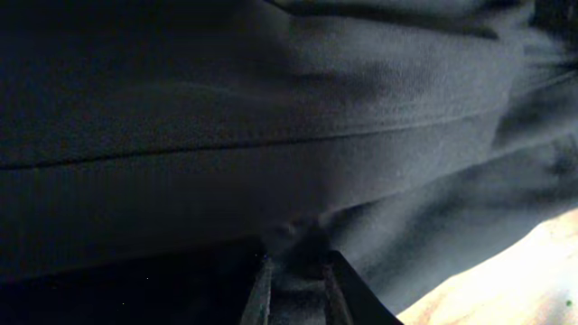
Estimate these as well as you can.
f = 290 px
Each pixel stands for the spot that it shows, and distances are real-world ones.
range the point at [394, 292] to the point at [389, 247]	23mm
range the point at [80, 48] to the point at [181, 54]	22mm
range the point at [88, 300] to the point at [149, 202]	29mm
the point at [389, 247] distance from lens	130mm
